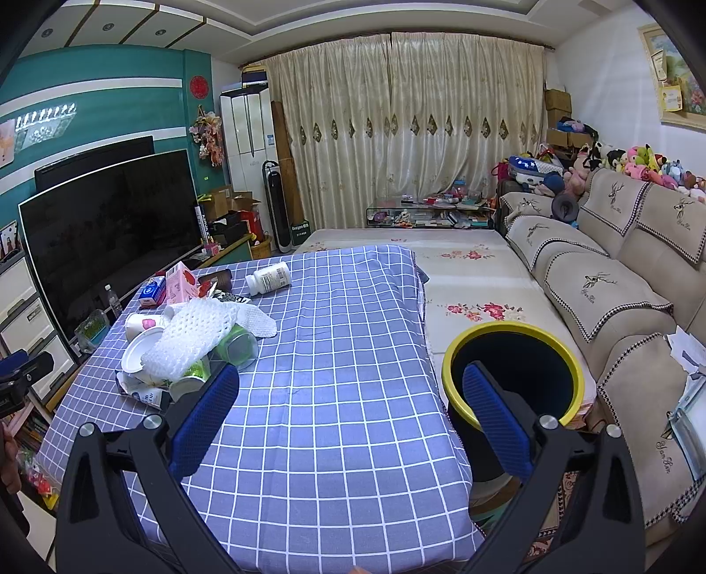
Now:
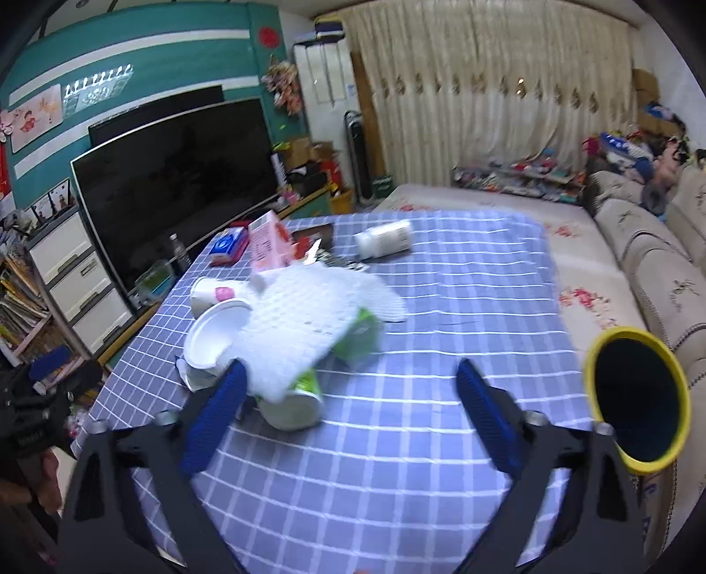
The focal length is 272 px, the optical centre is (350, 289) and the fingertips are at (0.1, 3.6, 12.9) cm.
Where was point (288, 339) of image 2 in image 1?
[186, 344]
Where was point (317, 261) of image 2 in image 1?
[214, 298]
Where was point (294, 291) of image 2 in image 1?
[193, 316]
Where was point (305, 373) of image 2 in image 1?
[195, 364]
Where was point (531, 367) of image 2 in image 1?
[371, 358]
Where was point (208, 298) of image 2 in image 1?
[137, 327]
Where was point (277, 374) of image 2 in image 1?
[177, 363]
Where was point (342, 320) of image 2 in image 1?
[220, 331]
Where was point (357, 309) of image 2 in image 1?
[231, 324]
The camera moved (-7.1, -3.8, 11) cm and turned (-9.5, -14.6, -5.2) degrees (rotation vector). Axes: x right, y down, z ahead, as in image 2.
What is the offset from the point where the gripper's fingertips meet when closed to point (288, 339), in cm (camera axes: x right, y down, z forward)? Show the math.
In image 1: (186, 344)
Lens distortion: too large to triangulate
Estimated depth ≈ 20.1 cm
Right of the camera ≈ -4.7 cm
Down from the camera ≈ 3.9 cm
From the fingertips = (right, down, depth) − fingertips = (-4.7, 3.9, 20.1) − (0.1, 3.6, 12.9) = (-4.8, 0.3, 7.2) cm
Between the fingers? no
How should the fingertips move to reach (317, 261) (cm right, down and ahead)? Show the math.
In image 1: (214, 298)
Lens distortion: too large to triangulate
Estimated depth ≈ 37.0 cm
Right of the camera = (x − centre x) × depth / focal length = (317 − 350) × 37.0 / 272 = -4.5 cm
Down from the camera = (y − centre y) × depth / focal length = (261 − 289) × 37.0 / 272 = -3.8 cm
From the fingertips = (right, down, depth) − fingertips = (-4.5, -3.8, 37.0) − (0.1, 3.6, 12.9) = (-4.6, -7.4, 24.1) cm
Between the fingers? no
